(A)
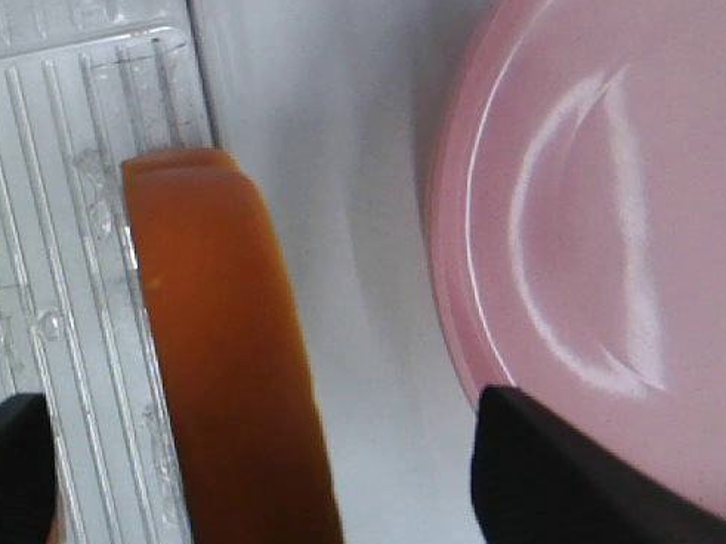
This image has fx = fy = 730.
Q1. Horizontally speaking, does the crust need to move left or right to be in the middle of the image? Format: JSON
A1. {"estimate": "right"}

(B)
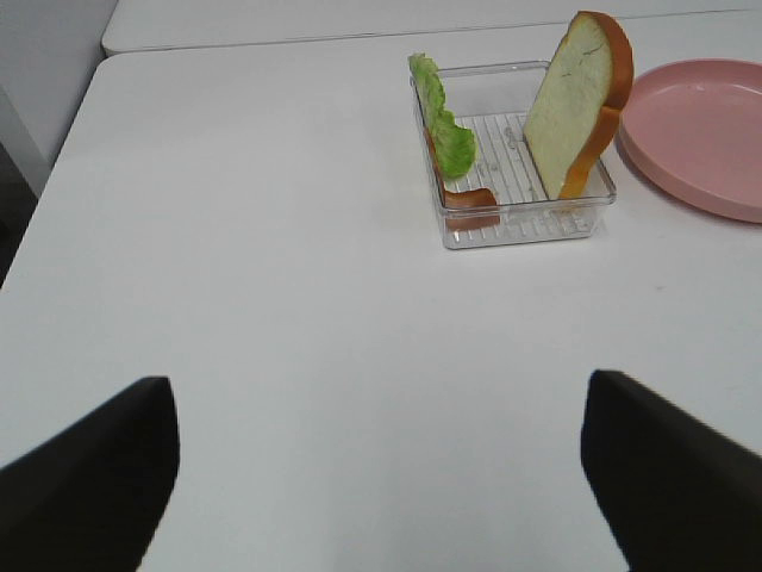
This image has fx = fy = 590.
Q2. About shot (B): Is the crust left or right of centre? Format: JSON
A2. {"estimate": "right"}

